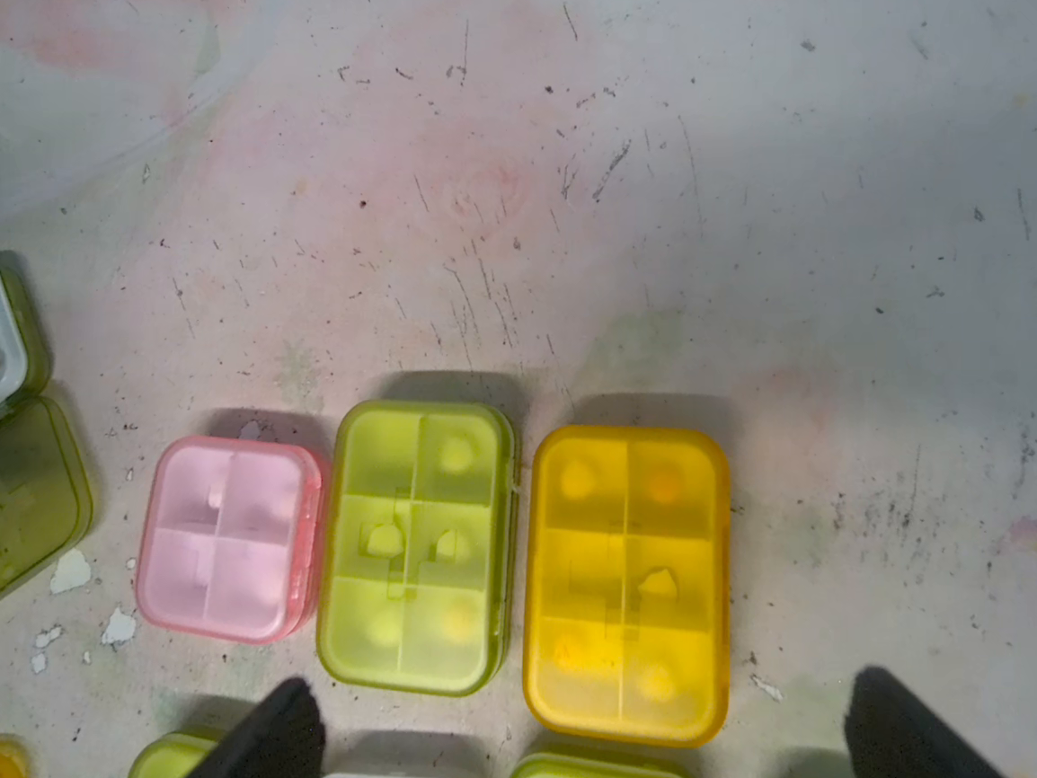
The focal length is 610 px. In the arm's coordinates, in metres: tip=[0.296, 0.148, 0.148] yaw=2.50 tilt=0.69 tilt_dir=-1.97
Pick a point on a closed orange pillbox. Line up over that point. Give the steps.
Closed orange pillbox: at (628, 584)
Spot straight below the gripper: (634, 583)
Error right in the image ≈ -0.002 m
Error up in the image ≈ 0.000 m
Image right, in the arm's axes = (cos(yaw), sin(yaw)) = (cos(2.50), sin(2.50)) = (-0.801, 0.598)
Image up, in the arm's axes = (-sin(yaw), cos(yaw)) = (-0.598, -0.801)
Move = error right * image right + error up * image up = -0.002 * (-0.801, 0.598) + 0.000 * (-0.598, -0.801) = (0.002, -0.001) m
Goal = tip + move = (0.296, 0.148) + (0.002, -0.001) = (0.298, 0.147) m
Length of the move = sqrt(0.002^2 + (-0.001)^2) = 0.002 m
Lined up before the move (within 0.02 m)? 0.002 < 0.02, so yes
